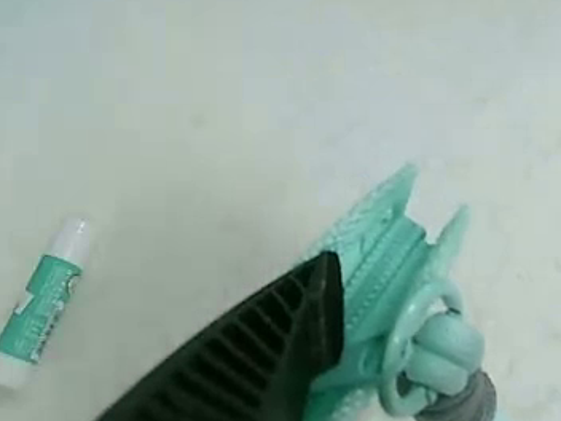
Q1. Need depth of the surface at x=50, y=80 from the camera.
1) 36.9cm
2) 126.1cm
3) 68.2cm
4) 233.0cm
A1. 1)

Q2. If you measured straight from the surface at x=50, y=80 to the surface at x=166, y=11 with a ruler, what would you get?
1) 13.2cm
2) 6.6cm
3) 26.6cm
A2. 2)

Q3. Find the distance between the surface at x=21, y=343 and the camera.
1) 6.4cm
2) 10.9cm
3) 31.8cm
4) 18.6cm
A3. 3)

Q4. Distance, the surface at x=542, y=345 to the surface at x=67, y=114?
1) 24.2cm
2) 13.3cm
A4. 1)

